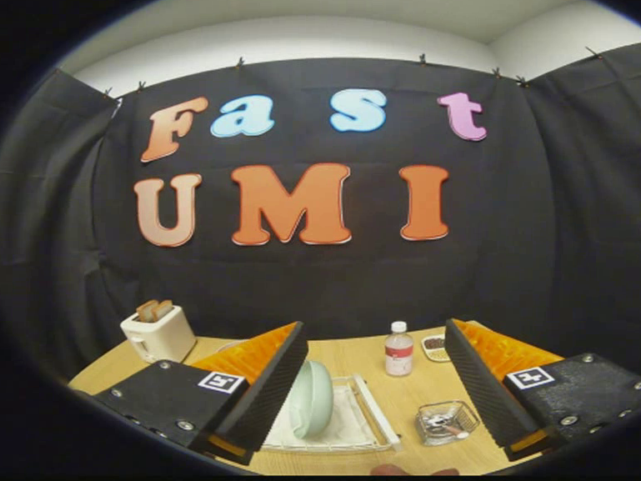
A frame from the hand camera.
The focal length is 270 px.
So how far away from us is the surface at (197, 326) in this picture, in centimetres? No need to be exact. Somewhere near 85 centimetres.
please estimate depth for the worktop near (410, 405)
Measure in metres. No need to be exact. About 0.43 metres.
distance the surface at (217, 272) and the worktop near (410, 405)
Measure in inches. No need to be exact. It comes to 27 inches.
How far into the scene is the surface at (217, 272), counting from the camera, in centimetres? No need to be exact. I'd say 83 centimetres.
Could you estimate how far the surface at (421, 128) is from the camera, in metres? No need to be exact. 0.74 metres, roughly.
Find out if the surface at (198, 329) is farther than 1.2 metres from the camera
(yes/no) no
